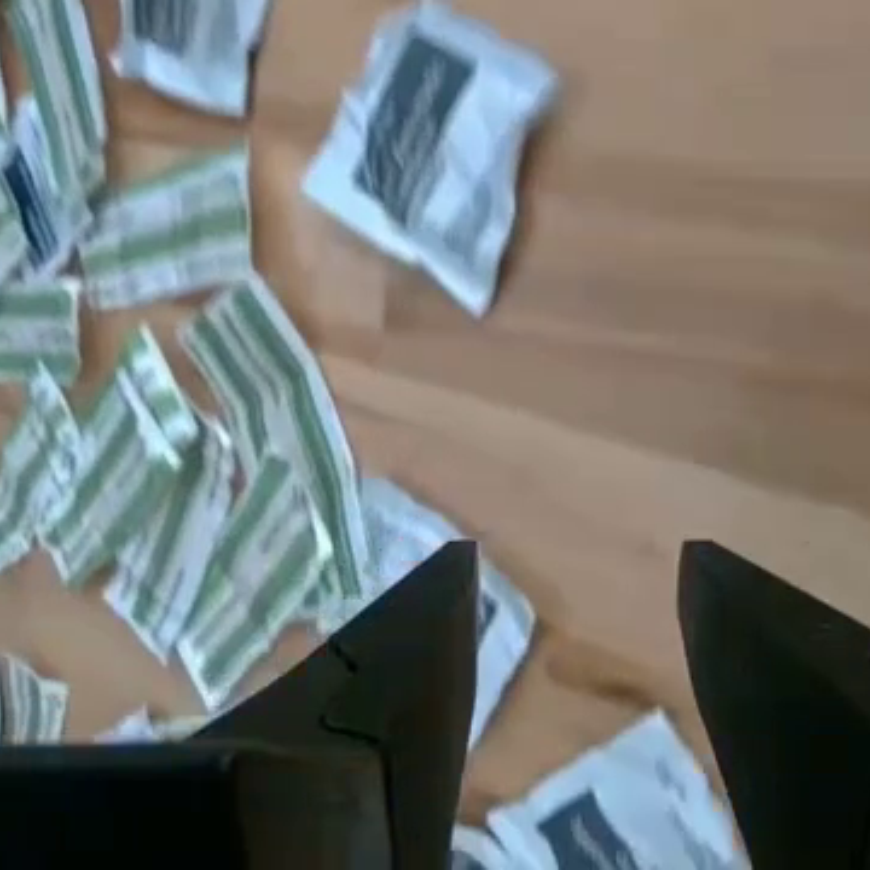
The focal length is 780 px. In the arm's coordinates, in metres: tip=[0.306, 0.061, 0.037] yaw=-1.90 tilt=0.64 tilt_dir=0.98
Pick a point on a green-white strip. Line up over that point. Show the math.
Green-white strip: pixel (170, 242)
Where the gripper would land: (714, 496)
Error right in the image ≈ -0.156 m
Error up in the image ≈ 0.049 m
Image right, in the arm's axes = (cos(yaw), sin(yaw)) = (cos(-1.90), sin(-1.90)) = (-0.323, -0.946)
Image up, in the arm's axes = (-sin(yaw), cos(yaw)) = (0.946, -0.323)
Move = error right · image right + error up · image up = -0.156 · (-0.323, -0.946) + 0.049 · (0.946, -0.323) = (0.097, 0.132) m
New position = tip + move = (0.306, 0.061) + (0.097, 0.132) = (0.403, 0.193) m
Distance to move = √(0.097² + 0.132²) = 0.164 m
Lined up already (within 0.02 m)? 0.164 ≥ 0.02, so no
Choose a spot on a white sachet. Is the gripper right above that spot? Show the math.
White sachet: pixel (187, 37)
Where the gripper would land: (714, 496)
Error right in the image ≈ -0.143 m
Error up in the image ≈ 0.101 m
Image right, in the arm's axes = (cos(yaw), sin(yaw)) = (cos(-1.90), sin(-1.90)) = (-0.323, -0.946)
Image up, in the arm's axes = (-sin(yaw), cos(yaw)) = (0.946, -0.323)
Move = error right · image right + error up · image up = -0.143 · (-0.323, -0.946) + 0.101 · (0.946, -0.323) = (0.142, 0.103) m
New position = tip + move = (0.306, 0.061) + (0.142, 0.103) = (0.448, 0.164) m
Distance to move = √(0.142² + 0.103²) = 0.175 m
Lined up (within 0.02 m)? 0.175 ≥ 0.02, so no
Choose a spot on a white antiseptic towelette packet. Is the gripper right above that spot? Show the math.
White antiseptic towelette packet: pixel (412, 172)
Where the gripper would land: (714, 496)
Error right in the image ≈ -0.070 m
Error up in the image ≈ 0.062 m
Image right, in the arm's axes = (cos(yaw), sin(yaw)) = (cos(-1.90), sin(-1.90)) = (-0.323, -0.946)
Image up, in the arm's axes = (-sin(yaw), cos(yaw)) = (0.946, -0.323)
Move = error right · image right + error up · image up = -0.070 · (-0.323, -0.946) + 0.062 · (0.946, -0.323) = (0.081, 0.046) m
New position = tip + move = (0.306, 0.061) + (0.081, 0.046) = (0.387, 0.107) m
Distance to move = √(0.081² + 0.046²) = 0.093 m
Lined up (within 0.02 m)? 0.093 ≥ 0.02, so no
